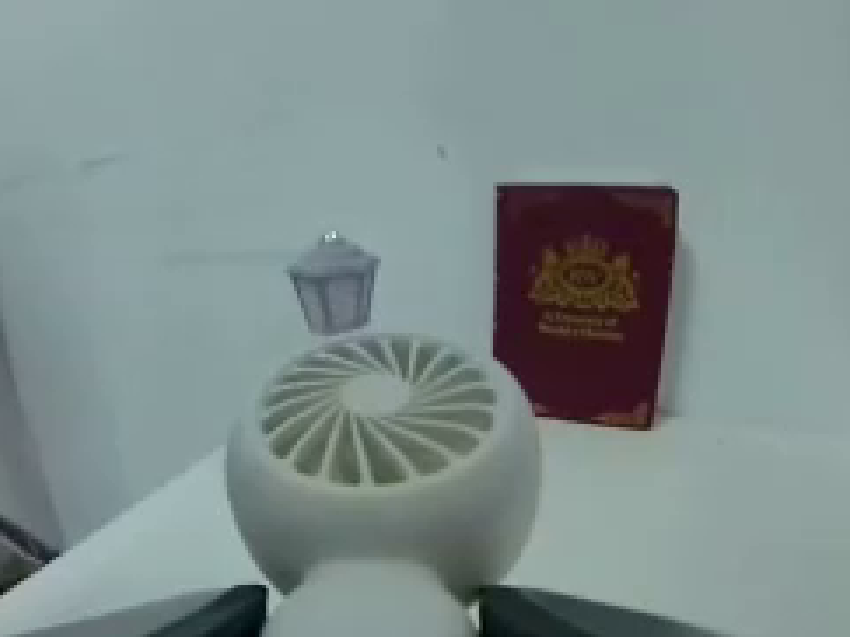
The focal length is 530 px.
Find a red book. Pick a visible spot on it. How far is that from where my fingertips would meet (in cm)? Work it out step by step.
Where the fingertips would meet: pixel (349, 566), depth: about 10.7 cm
Red book: pixel (585, 257), depth: about 43.9 cm
Forward = object depth - fingertip depth = 43.9 - 10.7 = 33.2 cm
Right of the fingertips: about 18.3 cm
Down from the fingertips: about -10.6 cm
Straight-line distance = sqrt(forward^2 + right^2 + down^2) = sqrt(33.2^2 + 18.3^2 + (-10.6)^2) = 39.4 cm
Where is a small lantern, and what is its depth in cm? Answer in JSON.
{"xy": [330, 278], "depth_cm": 41.9}
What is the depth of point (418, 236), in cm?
54.8
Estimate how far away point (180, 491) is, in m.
0.41
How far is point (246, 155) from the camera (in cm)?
61.5
